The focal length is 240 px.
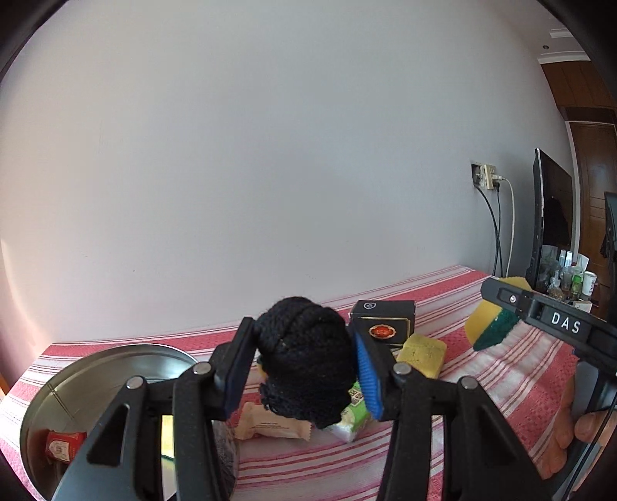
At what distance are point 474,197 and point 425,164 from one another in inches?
9.15

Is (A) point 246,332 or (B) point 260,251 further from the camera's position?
(B) point 260,251

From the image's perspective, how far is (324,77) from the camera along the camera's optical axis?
366mm

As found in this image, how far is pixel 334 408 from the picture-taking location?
9.6cm

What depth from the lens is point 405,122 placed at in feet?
1.436

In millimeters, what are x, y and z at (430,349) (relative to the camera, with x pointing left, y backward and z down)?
(-152, -235, 102)

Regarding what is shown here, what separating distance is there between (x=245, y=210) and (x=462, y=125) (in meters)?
0.664

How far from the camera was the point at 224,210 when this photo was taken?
0.386m

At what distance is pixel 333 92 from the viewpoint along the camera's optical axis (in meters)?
0.380

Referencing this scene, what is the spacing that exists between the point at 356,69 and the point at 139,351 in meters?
0.646

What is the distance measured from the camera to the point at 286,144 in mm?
386

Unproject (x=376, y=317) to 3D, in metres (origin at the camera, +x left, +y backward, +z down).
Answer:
(-0.096, -0.292, 0.071)

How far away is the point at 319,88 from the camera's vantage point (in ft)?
1.217

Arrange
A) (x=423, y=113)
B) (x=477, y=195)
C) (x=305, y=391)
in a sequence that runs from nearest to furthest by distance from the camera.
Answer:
1. (x=305, y=391)
2. (x=423, y=113)
3. (x=477, y=195)

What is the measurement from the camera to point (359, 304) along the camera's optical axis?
0.325 m

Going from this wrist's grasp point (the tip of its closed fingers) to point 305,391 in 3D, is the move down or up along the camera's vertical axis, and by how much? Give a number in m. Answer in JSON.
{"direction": "down", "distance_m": 0.022}

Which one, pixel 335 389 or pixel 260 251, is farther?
pixel 260 251

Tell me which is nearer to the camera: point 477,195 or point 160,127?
point 160,127

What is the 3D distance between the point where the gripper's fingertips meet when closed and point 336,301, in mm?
355

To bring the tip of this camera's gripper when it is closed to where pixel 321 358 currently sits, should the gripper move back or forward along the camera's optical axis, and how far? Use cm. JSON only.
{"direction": "back", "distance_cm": 3.4}

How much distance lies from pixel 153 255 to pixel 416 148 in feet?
1.980

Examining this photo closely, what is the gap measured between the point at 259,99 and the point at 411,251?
462 mm

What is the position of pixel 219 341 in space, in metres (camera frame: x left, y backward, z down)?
(0.140, -0.367, 0.131)

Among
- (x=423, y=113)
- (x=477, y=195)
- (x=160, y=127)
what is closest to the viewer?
(x=160, y=127)

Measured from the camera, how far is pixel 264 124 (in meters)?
0.366

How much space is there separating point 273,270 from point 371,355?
356mm

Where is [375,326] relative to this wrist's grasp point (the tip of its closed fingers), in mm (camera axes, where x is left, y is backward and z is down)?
(-97, -164, 49)
